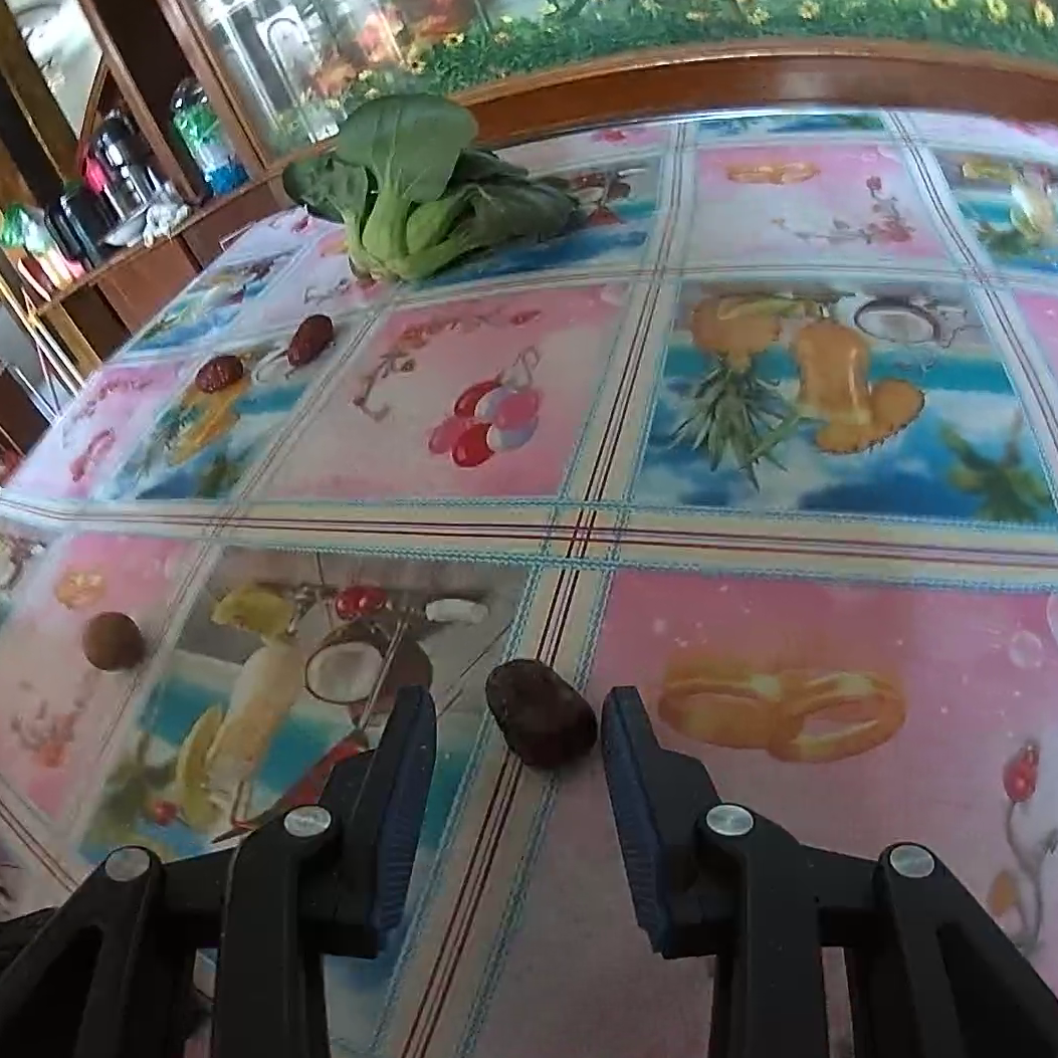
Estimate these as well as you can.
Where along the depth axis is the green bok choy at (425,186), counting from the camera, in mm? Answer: 266 millimeters.
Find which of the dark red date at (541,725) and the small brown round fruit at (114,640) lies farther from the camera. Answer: The small brown round fruit.
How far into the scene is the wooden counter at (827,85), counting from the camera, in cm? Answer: 71.7 centimeters.
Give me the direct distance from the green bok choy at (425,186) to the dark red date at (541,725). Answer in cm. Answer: 26.2 centimeters.
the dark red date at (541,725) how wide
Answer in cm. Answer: 1.8 centimeters.
